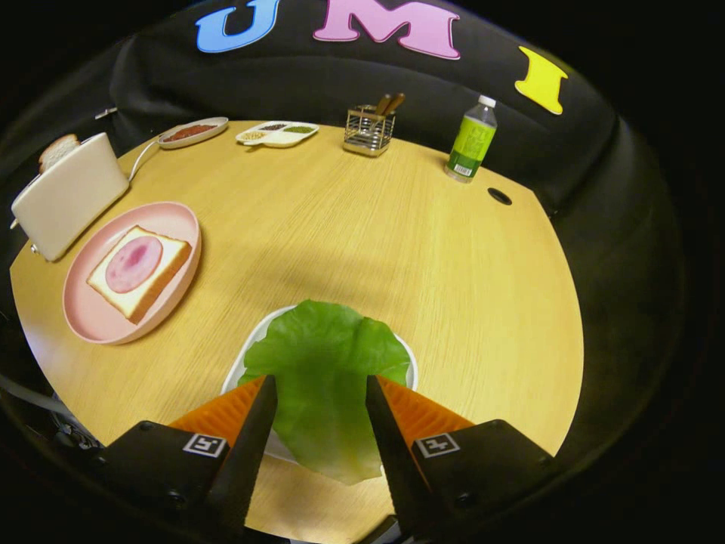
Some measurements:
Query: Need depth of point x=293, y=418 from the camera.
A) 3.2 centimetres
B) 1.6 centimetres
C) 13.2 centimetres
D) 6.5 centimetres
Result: C
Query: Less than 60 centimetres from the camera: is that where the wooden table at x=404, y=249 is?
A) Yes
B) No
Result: A
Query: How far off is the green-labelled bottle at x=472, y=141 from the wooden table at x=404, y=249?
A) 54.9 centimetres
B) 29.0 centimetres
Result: B
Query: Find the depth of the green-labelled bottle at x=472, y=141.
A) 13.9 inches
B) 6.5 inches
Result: A
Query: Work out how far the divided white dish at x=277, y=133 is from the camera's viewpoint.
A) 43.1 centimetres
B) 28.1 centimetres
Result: A
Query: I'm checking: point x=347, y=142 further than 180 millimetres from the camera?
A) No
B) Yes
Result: B
